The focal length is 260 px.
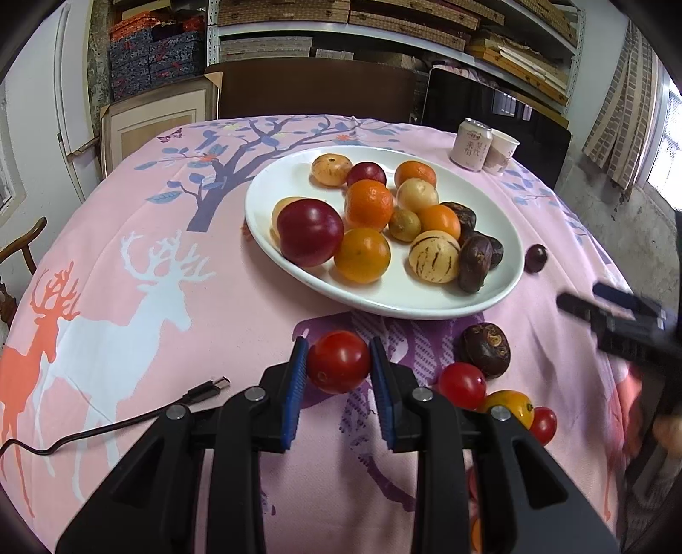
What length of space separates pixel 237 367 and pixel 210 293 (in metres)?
0.06

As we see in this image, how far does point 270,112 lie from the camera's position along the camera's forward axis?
2.954 feet

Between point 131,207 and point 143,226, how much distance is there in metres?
0.05

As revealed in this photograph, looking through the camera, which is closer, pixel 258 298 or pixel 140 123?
pixel 258 298

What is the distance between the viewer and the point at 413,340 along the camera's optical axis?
168mm

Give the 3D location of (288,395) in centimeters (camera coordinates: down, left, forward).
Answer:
(3.6, 1.5, 7.6)

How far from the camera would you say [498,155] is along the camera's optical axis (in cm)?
38.7

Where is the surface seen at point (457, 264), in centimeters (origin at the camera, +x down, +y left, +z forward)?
(-1.2, -8.6, 17.3)

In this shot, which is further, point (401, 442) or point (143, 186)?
point (143, 186)

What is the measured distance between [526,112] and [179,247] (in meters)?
1.49

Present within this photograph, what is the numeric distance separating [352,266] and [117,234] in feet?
0.77

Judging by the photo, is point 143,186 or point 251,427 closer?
point 251,427

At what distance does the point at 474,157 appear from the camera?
0.38 m

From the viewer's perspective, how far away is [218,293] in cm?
17.5

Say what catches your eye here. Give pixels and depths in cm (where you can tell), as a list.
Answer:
- yellow tomato (512,407)
- brown passion fruit (486,350): 14.3 cm
- red cherry tomato (338,361): 10.5 cm
- white oval plate (507,239): 21.2 cm
- large red plum (310,232): 14.5 cm
- pink deer-print tablecloth (141,273): 17.2 cm

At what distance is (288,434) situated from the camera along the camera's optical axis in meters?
0.06

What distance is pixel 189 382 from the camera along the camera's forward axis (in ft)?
0.42

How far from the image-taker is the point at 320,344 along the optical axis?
0.368 ft
